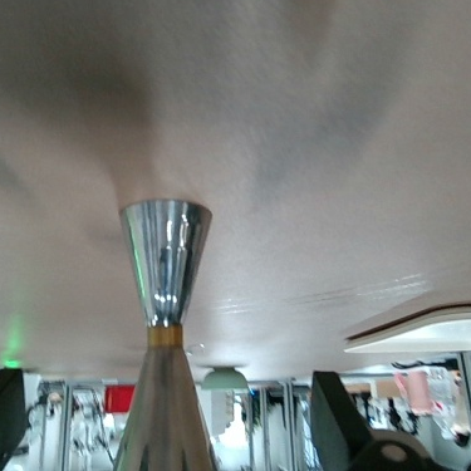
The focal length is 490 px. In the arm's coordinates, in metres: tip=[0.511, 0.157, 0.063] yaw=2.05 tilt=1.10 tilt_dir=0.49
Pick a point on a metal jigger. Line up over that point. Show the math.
Metal jigger: at (165, 470)
Going straight down, the gripper lands at: (168, 399)
Gap right in the picture ≈ -0.001 m
Gap up in the picture ≈ 0.000 m
Picture right, in the arm's axes = (cos(yaw), sin(yaw)) = (cos(2.05), sin(2.05)) = (-0.461, 0.887)
Picture up, in the arm's axes = (-sin(yaw), cos(yaw)) = (-0.887, -0.461)
Move = gap right · picture right + gap up · picture up = -0.001 · (-0.461, 0.887) + 0.000 · (-0.887, -0.461) = (0.000, -0.001) m
Target = tip + move = (0.511, 0.157) + (0.000, -0.001) = (0.511, 0.156) m
Length of the move = √(0.000² + (-0.001)²) = 0.001 m
Lined up before moving (within 0.02 m)? 0.001 < 0.02, so yes
